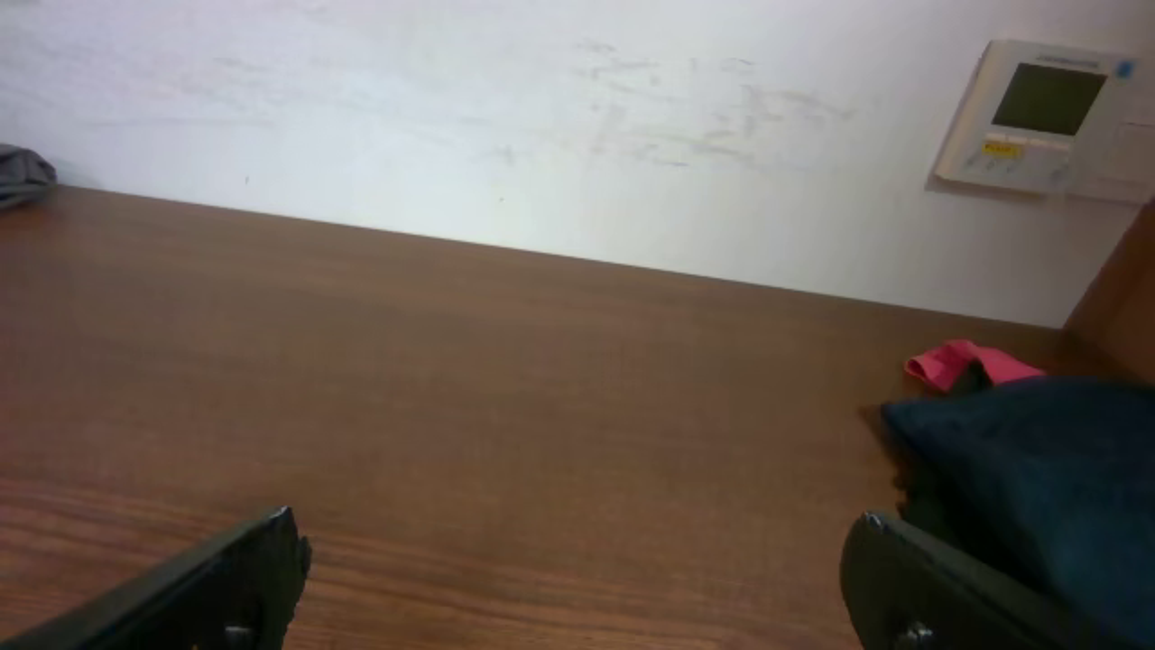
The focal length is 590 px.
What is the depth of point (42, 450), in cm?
30.8
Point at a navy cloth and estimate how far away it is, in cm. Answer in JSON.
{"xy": [1036, 445], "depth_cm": 35.6}
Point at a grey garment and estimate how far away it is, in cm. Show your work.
Pixel: (26, 170)
Edge pixels: (27, 150), (27, 201)
Span in the image = 201 − 150 = 51 px
Actual span ≈ 4.9 cm
Distance = focal length × actual span ÷ span in the image = 590 × 4.9 ÷ 51 = 56.7 cm
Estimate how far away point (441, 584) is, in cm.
27.2
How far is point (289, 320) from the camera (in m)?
0.449
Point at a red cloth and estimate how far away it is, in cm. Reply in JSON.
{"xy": [941, 363], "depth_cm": 49.8}
